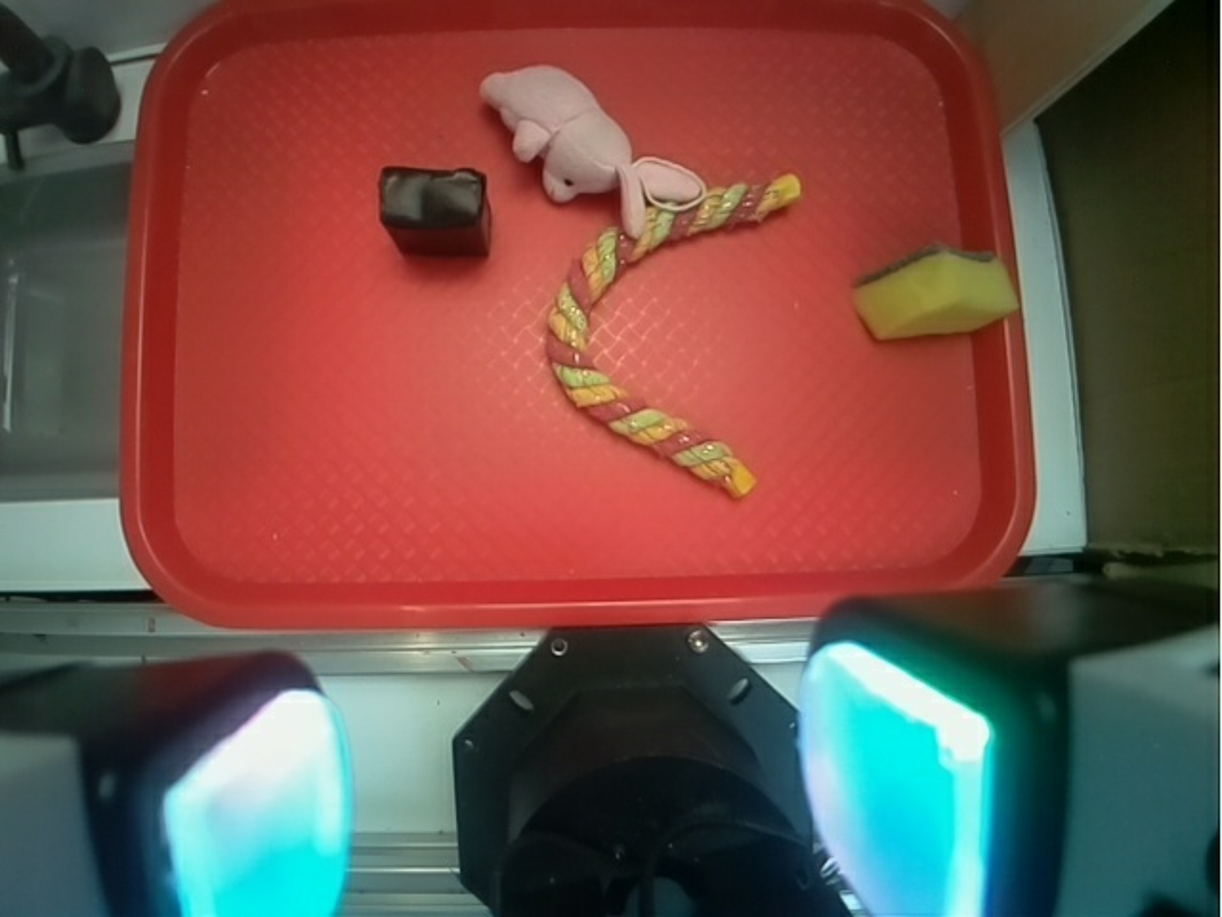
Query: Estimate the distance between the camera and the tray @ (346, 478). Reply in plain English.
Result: About 11.1 inches.
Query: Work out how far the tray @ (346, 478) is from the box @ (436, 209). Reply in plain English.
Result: Around 4.8 inches.
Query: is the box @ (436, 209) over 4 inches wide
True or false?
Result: False
